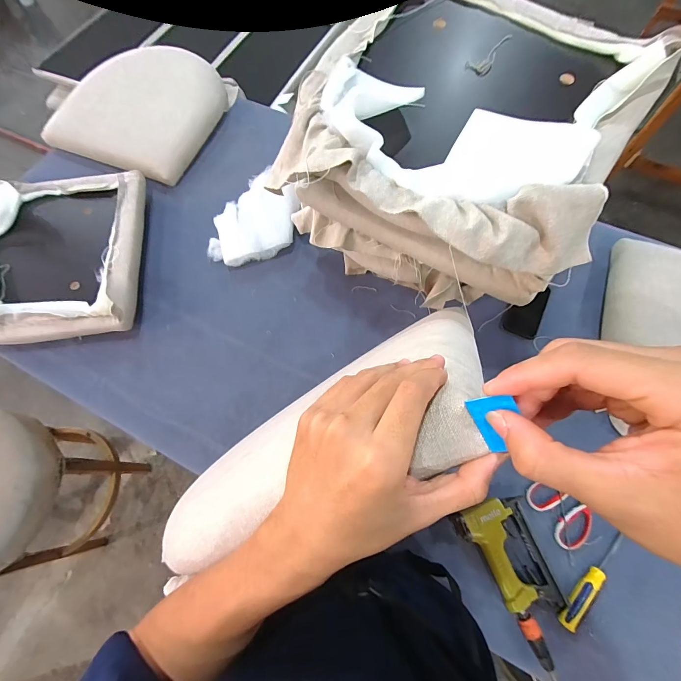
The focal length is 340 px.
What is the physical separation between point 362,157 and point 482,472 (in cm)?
42.1

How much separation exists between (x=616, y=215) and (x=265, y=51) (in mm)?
1980

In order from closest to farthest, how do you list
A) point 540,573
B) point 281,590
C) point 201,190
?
point 281,590, point 540,573, point 201,190

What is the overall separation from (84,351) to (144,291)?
0.191 meters

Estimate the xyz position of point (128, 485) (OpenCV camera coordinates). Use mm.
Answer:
(-863, 592, 1368)

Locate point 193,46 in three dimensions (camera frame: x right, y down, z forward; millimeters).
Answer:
(-623, -1240, 1421)

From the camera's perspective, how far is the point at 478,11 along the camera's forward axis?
0.548 meters

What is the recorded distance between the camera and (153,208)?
90.9 centimetres

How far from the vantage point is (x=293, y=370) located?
2.493 ft

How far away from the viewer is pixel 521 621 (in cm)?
57.2

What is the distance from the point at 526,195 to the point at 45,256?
3.355 feet

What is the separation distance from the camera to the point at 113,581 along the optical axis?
128.4cm

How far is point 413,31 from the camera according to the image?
53.2 centimetres

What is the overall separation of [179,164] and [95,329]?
1.724ft

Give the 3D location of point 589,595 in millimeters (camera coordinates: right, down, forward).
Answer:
(428, 438, 577)

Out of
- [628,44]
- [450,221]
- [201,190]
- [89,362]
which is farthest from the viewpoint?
[201,190]

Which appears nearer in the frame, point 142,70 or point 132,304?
point 132,304

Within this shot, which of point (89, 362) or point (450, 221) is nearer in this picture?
point (450, 221)

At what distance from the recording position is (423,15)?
1.788 feet

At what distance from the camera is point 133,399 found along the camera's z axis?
0.722 meters

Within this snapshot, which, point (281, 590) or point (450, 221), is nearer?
point (281, 590)

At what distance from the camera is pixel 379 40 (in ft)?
1.713

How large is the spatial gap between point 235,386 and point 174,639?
514mm
